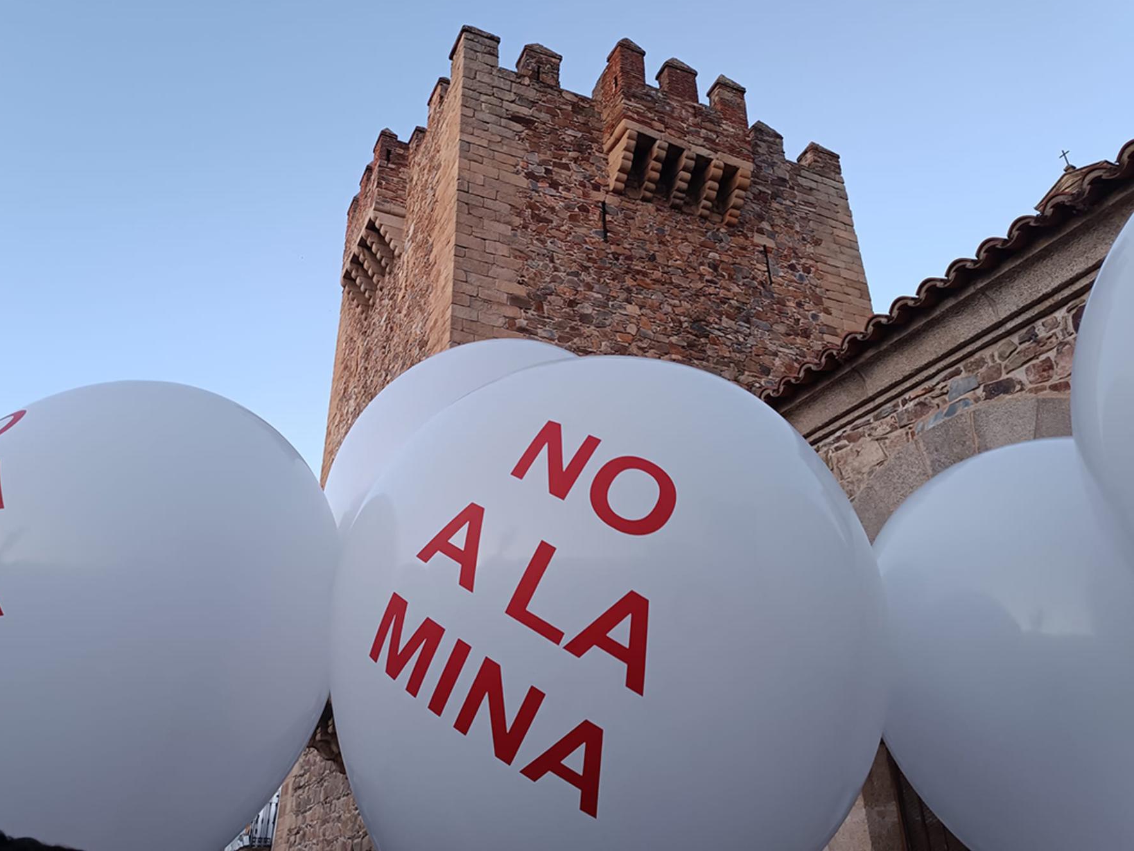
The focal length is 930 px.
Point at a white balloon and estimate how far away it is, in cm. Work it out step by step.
Location: (418, 409)
Opposite edges: (326, 483), (534, 340)
Size in the image = sqrt((534 - 326)**2 + (483 - 340)**2) = 252 px
Physical size ~ 44.0 cm
Distance = focal length * physical size / size in the image = 930 * 44.0 / 252 = 162.4 cm
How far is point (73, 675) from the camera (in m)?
1.04
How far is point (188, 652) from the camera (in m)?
1.07
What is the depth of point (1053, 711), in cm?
110.9
